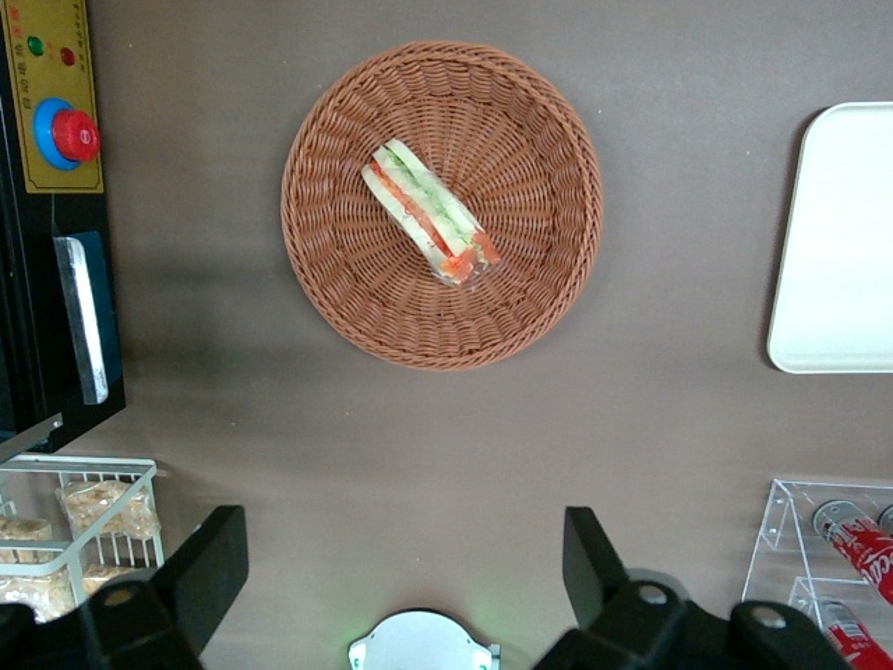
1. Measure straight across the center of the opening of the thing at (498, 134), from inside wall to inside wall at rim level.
about 0.276 metres
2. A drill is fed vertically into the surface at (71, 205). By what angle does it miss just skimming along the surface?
about 2°
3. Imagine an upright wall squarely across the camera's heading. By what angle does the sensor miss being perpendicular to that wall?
about 17°
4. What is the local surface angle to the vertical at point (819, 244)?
about 88°
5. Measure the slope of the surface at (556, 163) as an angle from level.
about 56°
